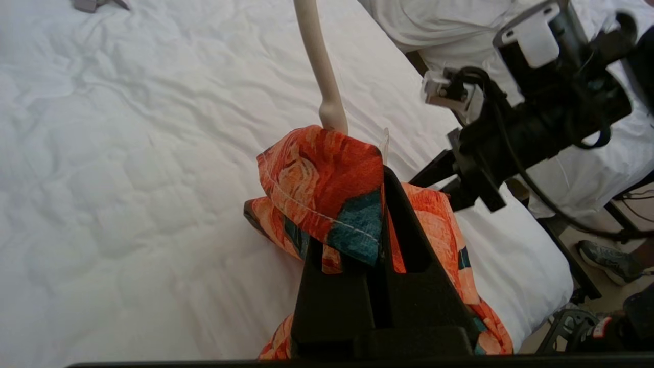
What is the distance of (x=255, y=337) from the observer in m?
0.401

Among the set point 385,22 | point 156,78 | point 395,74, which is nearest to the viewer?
point 156,78

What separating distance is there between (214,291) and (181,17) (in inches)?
19.21

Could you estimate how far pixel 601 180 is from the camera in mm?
894

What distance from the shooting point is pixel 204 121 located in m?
0.507

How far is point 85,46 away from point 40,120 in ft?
0.487

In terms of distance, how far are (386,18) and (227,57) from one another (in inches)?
28.80

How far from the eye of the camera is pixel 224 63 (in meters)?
0.574

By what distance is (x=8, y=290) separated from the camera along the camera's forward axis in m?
0.347

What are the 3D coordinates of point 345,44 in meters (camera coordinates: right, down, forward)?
(0.033, -0.292, 0.685)

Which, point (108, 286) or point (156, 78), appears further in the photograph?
point (156, 78)

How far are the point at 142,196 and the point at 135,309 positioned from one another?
5.52 inches

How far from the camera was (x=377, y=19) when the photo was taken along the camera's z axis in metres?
1.134

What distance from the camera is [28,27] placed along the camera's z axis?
496 millimetres

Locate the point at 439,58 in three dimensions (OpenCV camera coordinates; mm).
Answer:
(371, -433, 1122)

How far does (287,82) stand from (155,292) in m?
0.397

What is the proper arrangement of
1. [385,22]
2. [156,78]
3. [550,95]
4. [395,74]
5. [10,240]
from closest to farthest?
[550,95], [10,240], [156,78], [395,74], [385,22]

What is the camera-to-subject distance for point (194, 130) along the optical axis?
49.6 centimetres

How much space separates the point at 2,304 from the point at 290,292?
11.89 inches

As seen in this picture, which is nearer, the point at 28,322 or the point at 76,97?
the point at 28,322

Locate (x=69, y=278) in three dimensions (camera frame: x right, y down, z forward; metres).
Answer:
(-0.292, 0.103, 0.368)

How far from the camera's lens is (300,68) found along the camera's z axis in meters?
0.620

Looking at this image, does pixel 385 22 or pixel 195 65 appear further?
pixel 385 22
